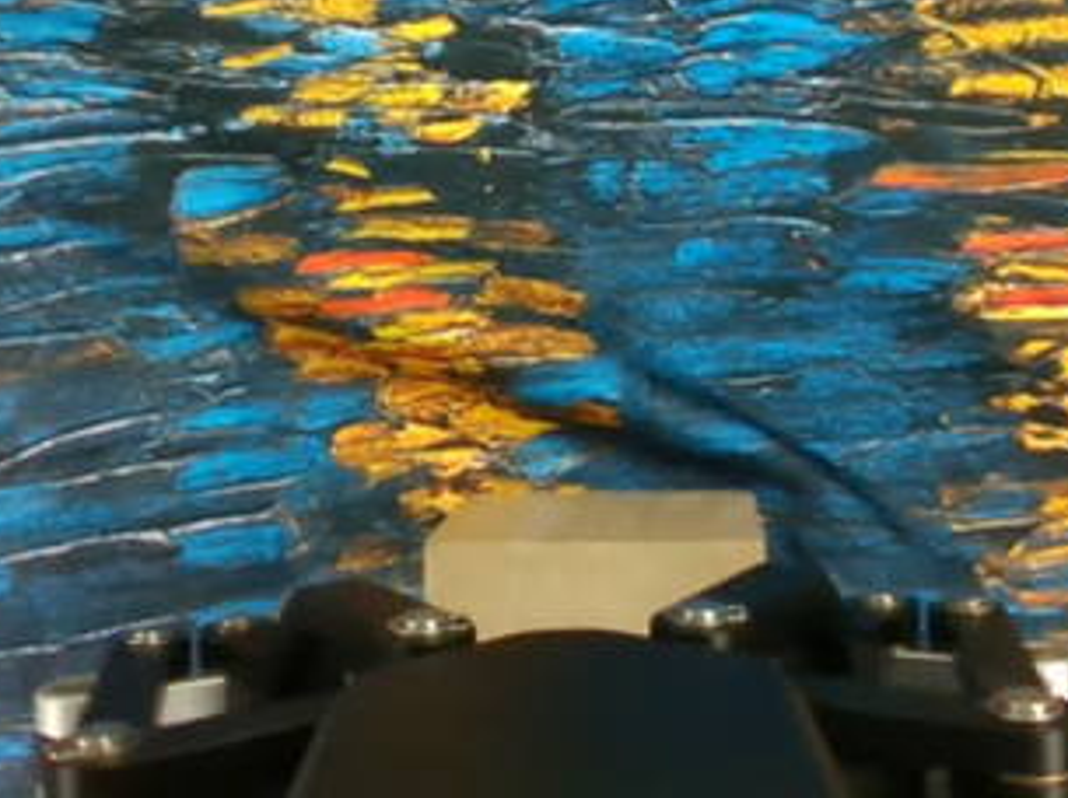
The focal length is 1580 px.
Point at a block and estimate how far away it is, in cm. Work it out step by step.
Location: (548, 558)
Edge pixels: (424, 570), (763, 555)
Size in pixels = sqrt((763 - 424)**2 + (570 - 555)**2) = 339 px
True size ~ 5.9 cm
Depth = focal length * true size / size in pixels = 1580 * 5.9 / 339 = 27.5 cm
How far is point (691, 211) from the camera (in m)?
0.335
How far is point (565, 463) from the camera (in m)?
0.335
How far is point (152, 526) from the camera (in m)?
0.340
